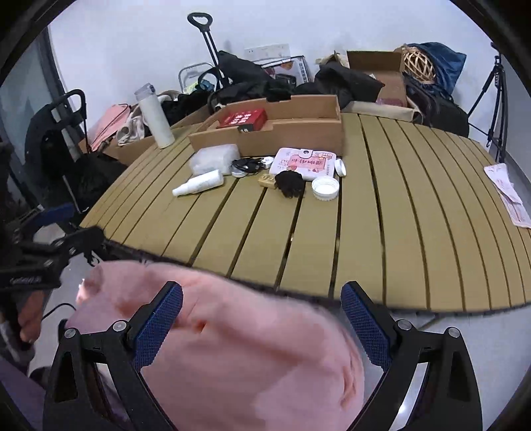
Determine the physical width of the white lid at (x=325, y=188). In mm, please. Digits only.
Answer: 40
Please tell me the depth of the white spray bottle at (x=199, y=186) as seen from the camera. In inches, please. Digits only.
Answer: 13.3
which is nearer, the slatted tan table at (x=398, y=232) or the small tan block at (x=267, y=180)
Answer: slatted tan table
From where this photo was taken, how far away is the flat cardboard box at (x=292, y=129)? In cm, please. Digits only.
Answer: 33.3
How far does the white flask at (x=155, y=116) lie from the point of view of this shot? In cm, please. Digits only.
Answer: 49.5
